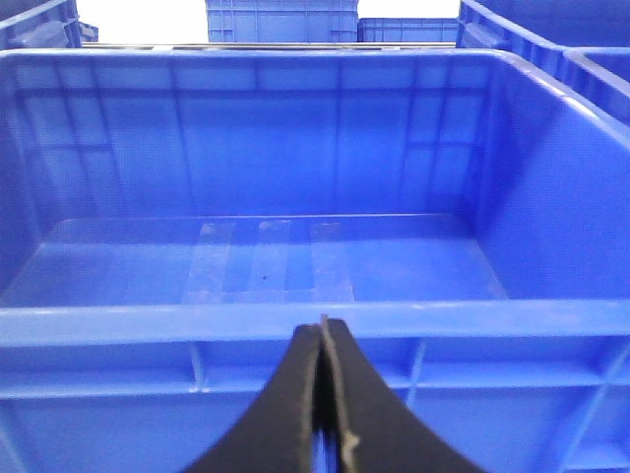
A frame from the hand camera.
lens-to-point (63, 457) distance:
7.3 inches.
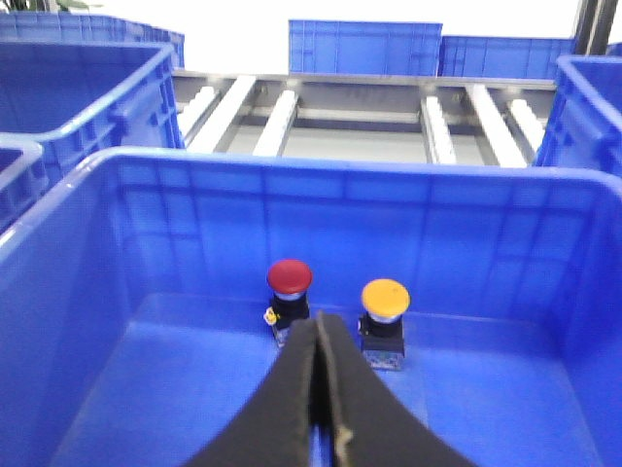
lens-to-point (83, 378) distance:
15.0 inches.
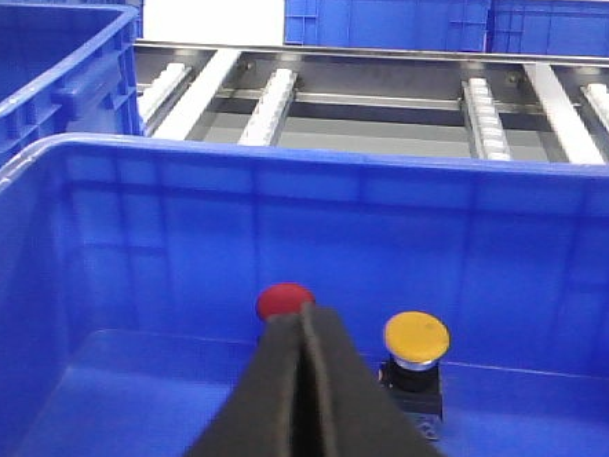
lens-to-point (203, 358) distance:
19.2 inches.
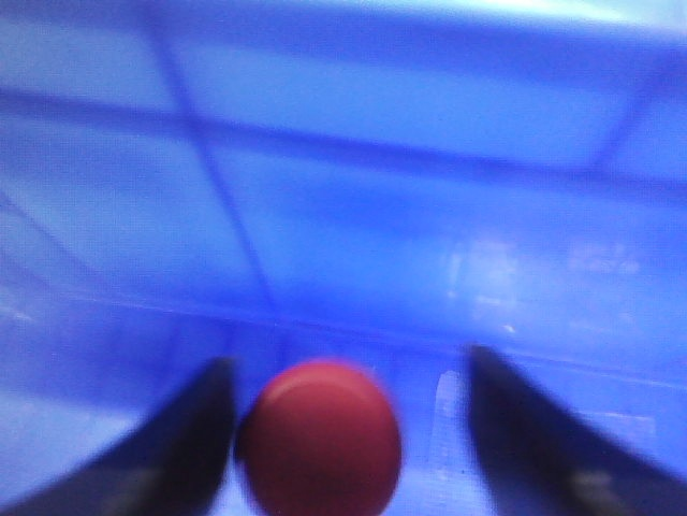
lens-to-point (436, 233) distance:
4.6 inches.
